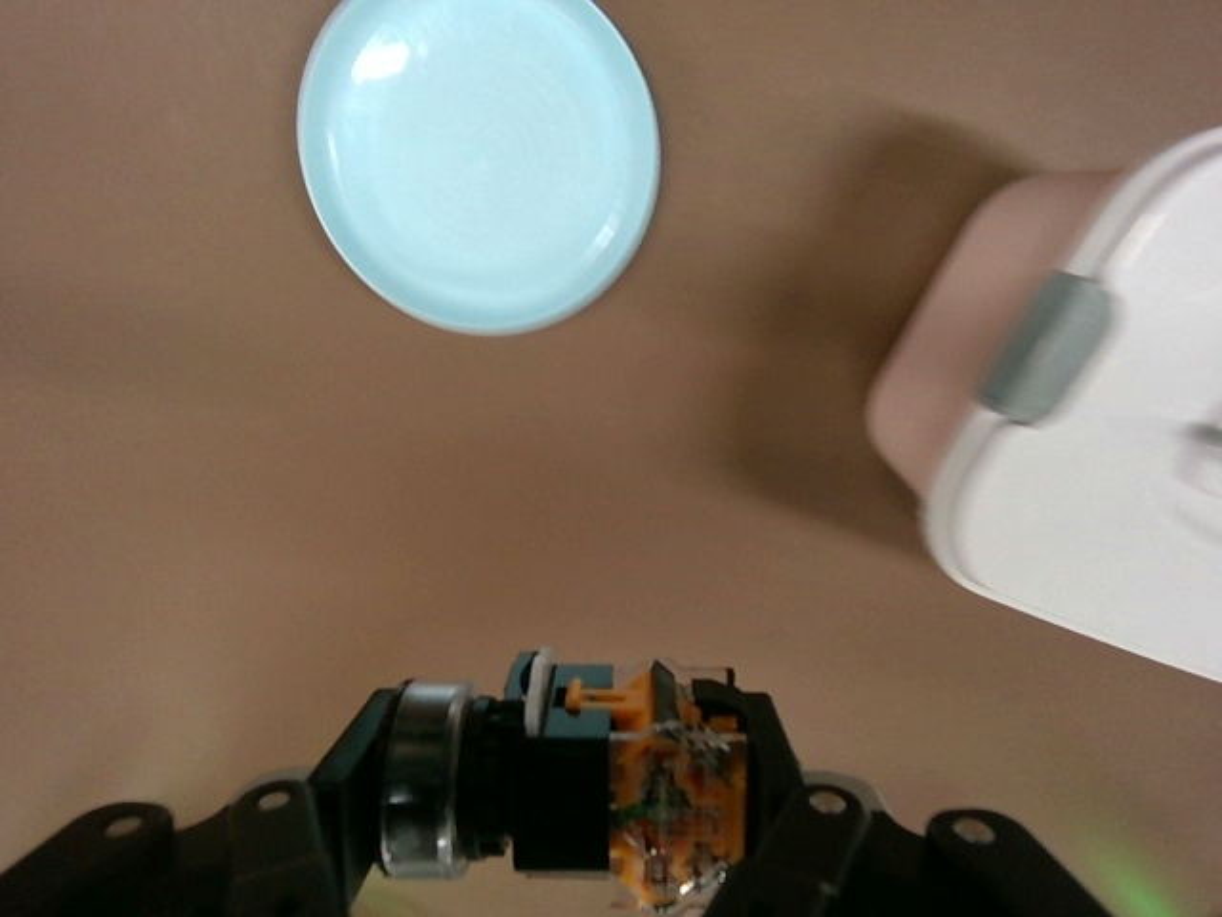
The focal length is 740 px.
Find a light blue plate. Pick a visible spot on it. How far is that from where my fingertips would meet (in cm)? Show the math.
Where the fingertips would meet: at (570, 746), depth ≈ 16.4 cm
Light blue plate: at (478, 134), depth ≈ 39.7 cm
Forward = object depth - fingertip depth = 39.7 - 16.4 = 23.3 cm
Right of the fingertips ≈ -6.4 cm
Down from the fingertips ≈ -24.1 cm
Total distance = √(forward² + right² + down²) = √(23.3² + (-6.4)² + (-24.1)²) = 34.1 cm
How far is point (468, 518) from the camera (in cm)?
49.4
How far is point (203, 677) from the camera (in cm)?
51.8
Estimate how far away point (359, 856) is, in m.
0.126
